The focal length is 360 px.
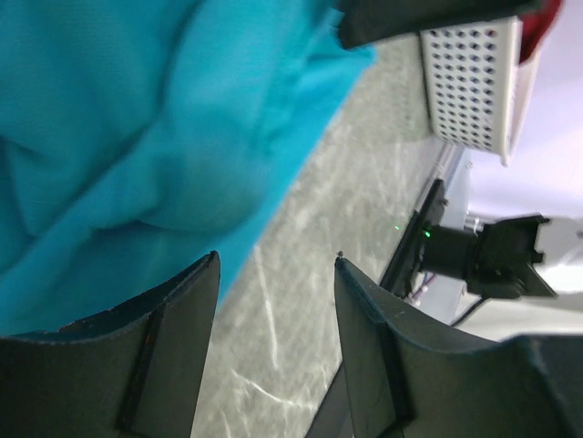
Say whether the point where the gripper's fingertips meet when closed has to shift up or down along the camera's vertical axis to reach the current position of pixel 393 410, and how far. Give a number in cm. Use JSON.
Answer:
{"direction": "down", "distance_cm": 1.7}

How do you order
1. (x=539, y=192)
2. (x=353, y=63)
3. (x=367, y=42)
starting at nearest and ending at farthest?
(x=367, y=42), (x=353, y=63), (x=539, y=192)

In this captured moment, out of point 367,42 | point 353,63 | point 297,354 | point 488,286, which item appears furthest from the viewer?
point 488,286

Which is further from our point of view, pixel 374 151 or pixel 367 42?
pixel 374 151

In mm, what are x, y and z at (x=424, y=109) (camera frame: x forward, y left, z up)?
(402, -152, 127)

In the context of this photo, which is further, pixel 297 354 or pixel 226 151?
pixel 297 354

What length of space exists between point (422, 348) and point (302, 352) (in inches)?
9.34

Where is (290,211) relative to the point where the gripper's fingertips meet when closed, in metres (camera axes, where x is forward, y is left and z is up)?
(0.077, -0.006, 0.024)

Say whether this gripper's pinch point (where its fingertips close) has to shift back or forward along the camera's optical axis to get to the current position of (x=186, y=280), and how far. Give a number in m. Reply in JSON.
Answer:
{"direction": "back", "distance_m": 0.040}

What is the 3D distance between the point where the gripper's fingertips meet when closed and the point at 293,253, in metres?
0.091

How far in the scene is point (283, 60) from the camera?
161mm

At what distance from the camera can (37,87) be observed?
94 millimetres

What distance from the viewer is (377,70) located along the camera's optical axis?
0.289 meters

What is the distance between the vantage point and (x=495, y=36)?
0.963ft

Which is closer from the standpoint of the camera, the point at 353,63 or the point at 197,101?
the point at 197,101

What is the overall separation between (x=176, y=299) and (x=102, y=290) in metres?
0.048

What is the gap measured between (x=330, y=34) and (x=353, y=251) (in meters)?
0.182

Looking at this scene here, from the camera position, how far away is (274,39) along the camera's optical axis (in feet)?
0.488

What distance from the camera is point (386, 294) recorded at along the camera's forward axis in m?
0.101

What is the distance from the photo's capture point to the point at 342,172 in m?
0.272

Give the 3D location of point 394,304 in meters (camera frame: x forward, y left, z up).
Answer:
(0.094, -0.028, -0.022)

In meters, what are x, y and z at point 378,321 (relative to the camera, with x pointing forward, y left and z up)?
(0.082, -0.020, -0.023)

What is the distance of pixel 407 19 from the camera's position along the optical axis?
153 mm

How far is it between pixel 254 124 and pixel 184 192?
0.151ft

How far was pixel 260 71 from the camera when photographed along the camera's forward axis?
146 mm

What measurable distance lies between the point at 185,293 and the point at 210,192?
4.4 centimetres
